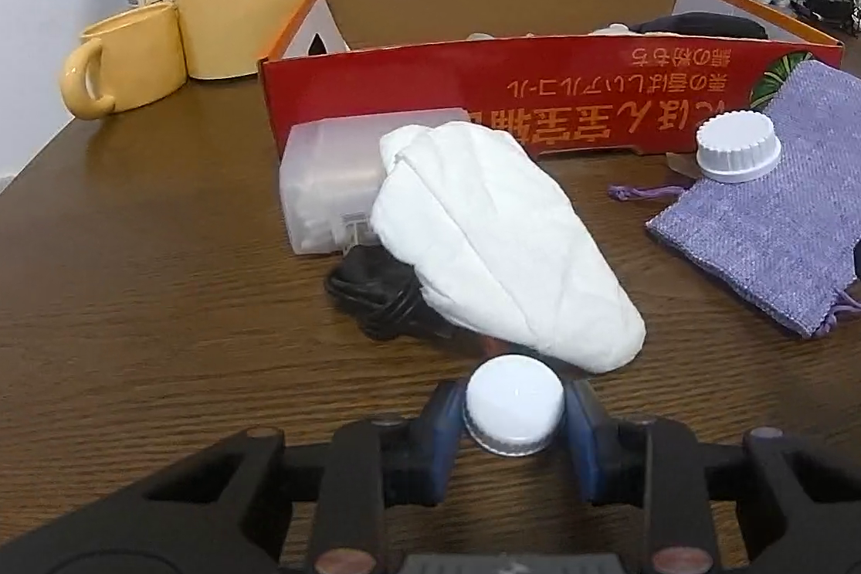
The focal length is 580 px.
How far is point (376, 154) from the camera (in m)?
0.225
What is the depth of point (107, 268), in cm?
23.1
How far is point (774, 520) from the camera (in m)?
0.071
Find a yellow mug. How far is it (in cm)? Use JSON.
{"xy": [126, 63], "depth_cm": 38.5}
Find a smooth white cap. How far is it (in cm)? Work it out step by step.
Location: (516, 394)
Opposite edges: (512, 456), (516, 355)
Size in the image = sqrt((516 - 512)^2 + (456 - 355)^2) = 101 px
Real size ≈ 2.9 cm
Depth = focal length * real size / size in the image = 580 * 2.9 / 101 = 16.7 cm
